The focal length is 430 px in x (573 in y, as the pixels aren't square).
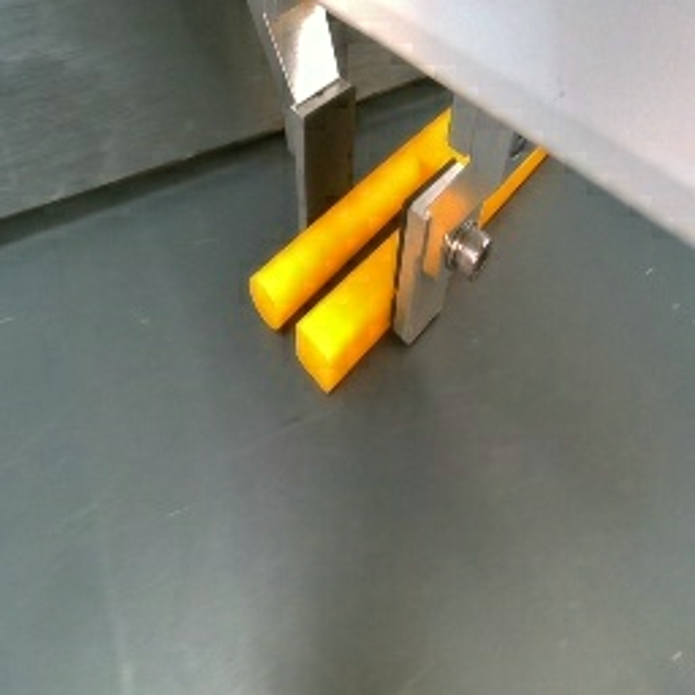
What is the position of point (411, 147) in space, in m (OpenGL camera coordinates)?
(0.029, 0.062, -0.174)

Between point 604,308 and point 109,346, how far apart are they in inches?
6.67

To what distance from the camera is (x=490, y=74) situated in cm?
6.8

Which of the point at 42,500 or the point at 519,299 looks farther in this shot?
the point at 519,299

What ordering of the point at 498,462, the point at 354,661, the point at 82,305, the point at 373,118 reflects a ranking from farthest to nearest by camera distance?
the point at 373,118, the point at 82,305, the point at 498,462, the point at 354,661

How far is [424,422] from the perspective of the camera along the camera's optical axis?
12.8 centimetres

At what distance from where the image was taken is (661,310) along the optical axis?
0.496 ft

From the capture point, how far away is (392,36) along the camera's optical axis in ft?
0.263

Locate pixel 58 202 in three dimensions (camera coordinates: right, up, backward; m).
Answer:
(-0.103, 0.041, -0.155)

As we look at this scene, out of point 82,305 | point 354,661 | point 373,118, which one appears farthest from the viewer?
point 373,118

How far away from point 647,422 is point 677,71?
10.5cm

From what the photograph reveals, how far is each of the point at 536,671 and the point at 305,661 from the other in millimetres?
54

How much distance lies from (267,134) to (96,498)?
0.404 feet

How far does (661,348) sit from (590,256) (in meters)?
0.035

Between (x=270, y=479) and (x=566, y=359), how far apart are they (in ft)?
0.328

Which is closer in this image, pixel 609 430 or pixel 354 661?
pixel 354 661

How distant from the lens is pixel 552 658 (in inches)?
3.95

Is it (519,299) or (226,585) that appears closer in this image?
(226,585)

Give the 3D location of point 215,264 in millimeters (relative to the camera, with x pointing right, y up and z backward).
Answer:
(-45, 23, -154)

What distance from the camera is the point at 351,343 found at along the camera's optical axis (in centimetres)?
13.1

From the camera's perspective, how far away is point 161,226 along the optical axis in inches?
6.36

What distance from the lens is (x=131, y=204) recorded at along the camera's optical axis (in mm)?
167

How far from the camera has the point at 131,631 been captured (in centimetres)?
10.0
